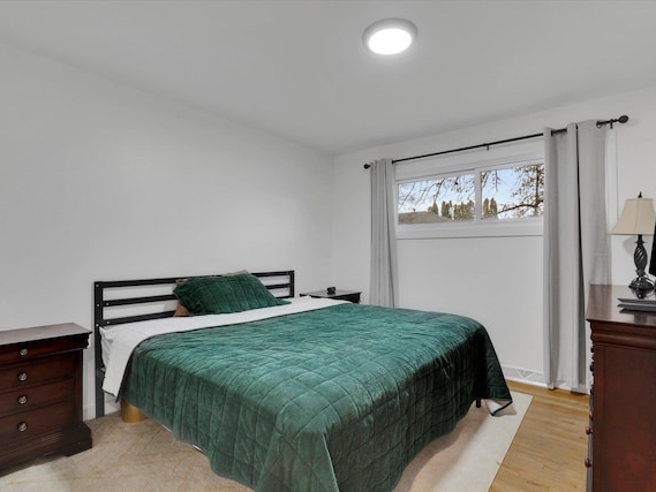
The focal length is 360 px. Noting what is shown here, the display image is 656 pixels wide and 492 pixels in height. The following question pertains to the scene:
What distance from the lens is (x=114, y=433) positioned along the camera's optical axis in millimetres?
2404

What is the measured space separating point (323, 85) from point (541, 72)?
5.24ft

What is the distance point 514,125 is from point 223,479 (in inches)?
145

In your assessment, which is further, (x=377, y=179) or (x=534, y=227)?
(x=377, y=179)

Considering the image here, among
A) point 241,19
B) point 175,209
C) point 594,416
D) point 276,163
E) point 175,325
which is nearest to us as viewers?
point 594,416

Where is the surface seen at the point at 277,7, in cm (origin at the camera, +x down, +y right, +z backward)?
(-126, -27, -192)

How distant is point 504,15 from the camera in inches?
76.6

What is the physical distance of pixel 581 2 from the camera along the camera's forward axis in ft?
6.03

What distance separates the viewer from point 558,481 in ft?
6.07

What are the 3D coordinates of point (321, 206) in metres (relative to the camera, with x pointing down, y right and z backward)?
(-0.50, -0.08, -4.65)

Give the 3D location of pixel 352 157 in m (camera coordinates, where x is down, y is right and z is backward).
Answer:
(-1.16, 0.32, -4.69)

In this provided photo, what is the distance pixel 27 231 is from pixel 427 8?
9.09 feet

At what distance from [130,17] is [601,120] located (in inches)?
137

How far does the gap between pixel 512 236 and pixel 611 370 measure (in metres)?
2.51

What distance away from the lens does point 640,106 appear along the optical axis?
9.21 feet

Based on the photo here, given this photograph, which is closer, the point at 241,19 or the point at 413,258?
the point at 241,19

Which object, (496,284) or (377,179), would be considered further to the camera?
(377,179)

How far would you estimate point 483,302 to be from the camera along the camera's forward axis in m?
3.58

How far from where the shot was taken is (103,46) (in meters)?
2.33

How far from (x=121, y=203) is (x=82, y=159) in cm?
39

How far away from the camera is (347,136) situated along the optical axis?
408cm

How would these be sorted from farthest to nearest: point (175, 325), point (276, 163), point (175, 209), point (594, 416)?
1. point (276, 163)
2. point (175, 209)
3. point (175, 325)
4. point (594, 416)

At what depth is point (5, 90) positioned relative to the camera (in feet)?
7.65
